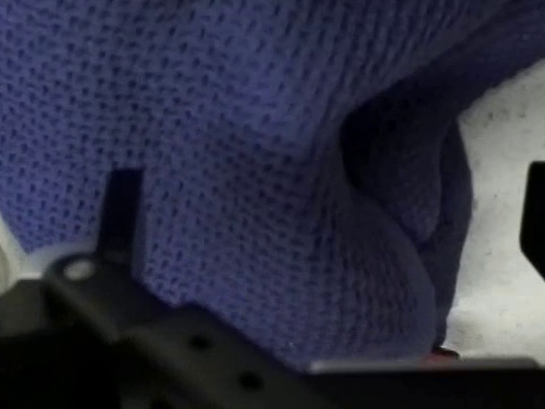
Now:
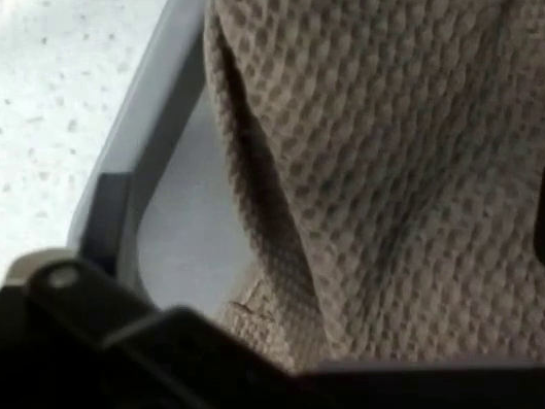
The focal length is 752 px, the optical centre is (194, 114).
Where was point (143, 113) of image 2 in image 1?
out of view
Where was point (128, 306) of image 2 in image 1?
on the gripper
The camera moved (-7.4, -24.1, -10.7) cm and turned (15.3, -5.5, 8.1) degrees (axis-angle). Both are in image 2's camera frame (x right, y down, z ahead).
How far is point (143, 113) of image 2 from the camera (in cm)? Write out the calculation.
In image 1: out of view, so can't triangulate
Depth by eye ≈ 21.6 cm
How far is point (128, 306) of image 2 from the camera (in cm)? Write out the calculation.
In image 1: it moves with the camera, so can't triangulate
Depth by eye ≈ 10.4 cm
